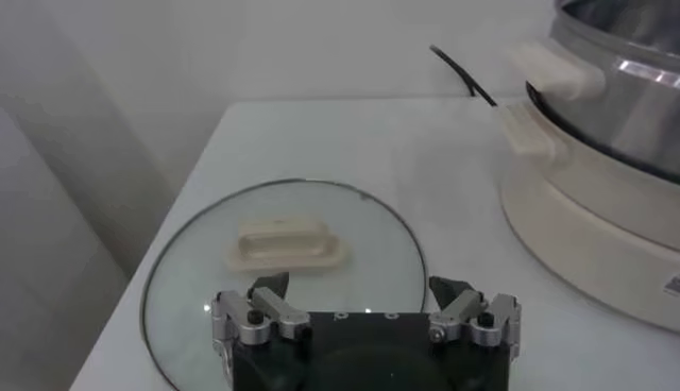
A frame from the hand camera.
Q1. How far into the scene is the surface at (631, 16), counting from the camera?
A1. Around 35.8 centimetres.

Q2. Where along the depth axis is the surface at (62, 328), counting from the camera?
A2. 60.0 centimetres.

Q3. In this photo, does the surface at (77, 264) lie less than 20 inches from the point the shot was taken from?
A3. Nope

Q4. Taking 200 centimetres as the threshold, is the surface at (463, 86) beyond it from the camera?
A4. Nope

